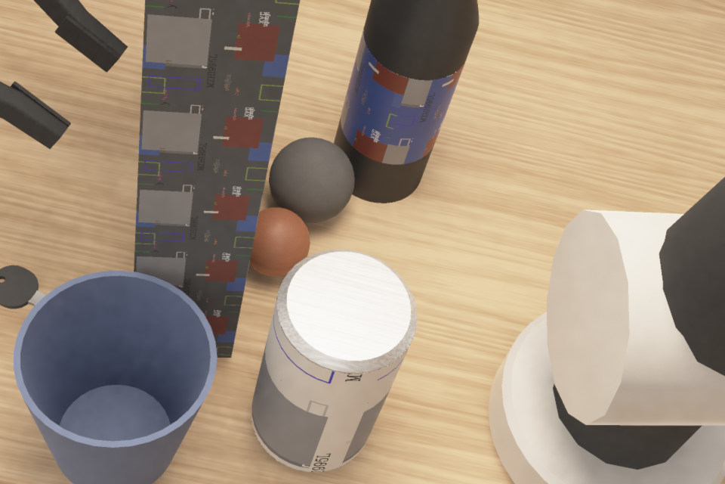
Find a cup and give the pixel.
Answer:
(115, 374)

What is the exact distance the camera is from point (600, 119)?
2.610ft

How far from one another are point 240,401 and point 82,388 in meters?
0.08

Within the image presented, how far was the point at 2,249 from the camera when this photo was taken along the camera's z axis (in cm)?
65.2

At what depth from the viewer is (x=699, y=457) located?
2.033 ft

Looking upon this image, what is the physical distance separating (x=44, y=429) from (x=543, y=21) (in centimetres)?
49.0

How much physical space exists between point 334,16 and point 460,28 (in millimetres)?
215

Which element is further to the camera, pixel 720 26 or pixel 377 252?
pixel 720 26

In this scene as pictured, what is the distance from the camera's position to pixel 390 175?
69.7cm

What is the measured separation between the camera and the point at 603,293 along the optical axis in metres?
0.52

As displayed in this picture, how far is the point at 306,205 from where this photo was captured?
667mm

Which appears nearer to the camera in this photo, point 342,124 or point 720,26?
point 342,124

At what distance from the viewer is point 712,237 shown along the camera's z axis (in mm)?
460

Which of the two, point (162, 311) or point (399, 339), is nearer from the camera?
point (399, 339)

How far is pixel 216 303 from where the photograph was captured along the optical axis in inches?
23.22

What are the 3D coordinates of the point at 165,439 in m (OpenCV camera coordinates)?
(-0.089, 0.089, 0.518)

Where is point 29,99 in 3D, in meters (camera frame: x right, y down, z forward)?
(-0.166, -0.071, 0.576)

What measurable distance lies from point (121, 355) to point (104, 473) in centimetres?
7.3

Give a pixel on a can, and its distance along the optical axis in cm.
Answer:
[331, 358], 51.3 cm
